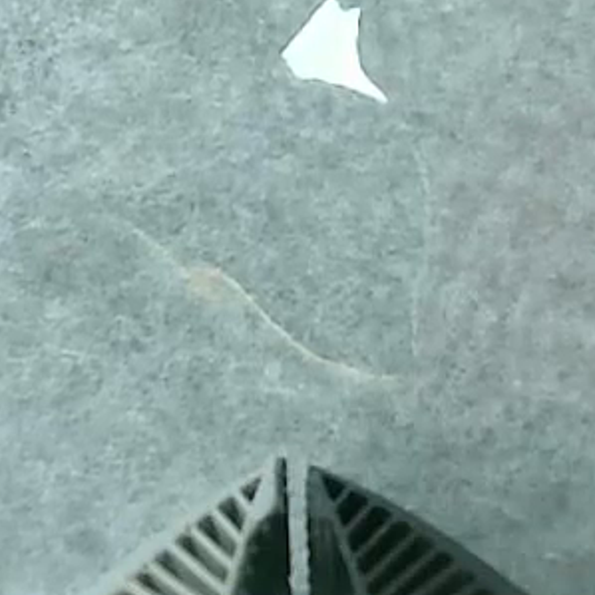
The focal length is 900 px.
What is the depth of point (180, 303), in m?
0.153
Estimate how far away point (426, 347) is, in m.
0.150
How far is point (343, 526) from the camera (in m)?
0.115
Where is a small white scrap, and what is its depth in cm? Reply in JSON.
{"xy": [331, 50], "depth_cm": 16.3}
